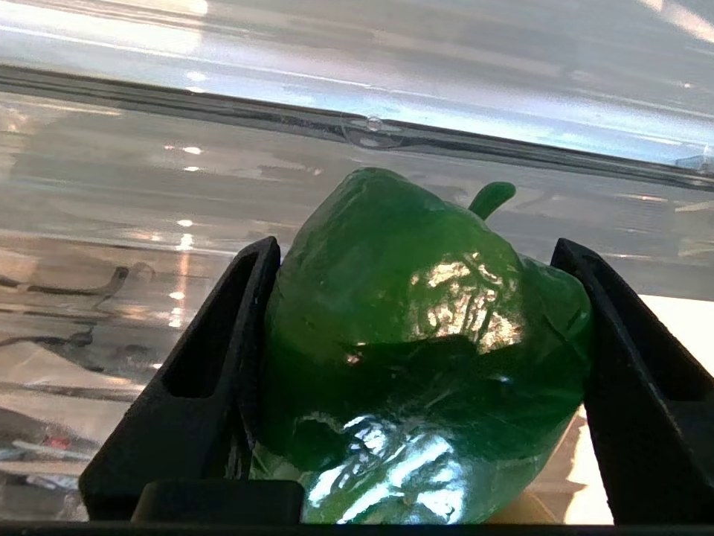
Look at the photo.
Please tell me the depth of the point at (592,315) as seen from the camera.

9.3 centimeters

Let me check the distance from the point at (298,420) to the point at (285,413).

0.3 centimeters

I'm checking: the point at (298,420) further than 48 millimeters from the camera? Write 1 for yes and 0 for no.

1

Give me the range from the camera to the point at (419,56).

18.6 centimeters

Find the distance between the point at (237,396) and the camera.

8.1 centimeters

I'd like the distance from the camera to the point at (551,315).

8.8 centimeters

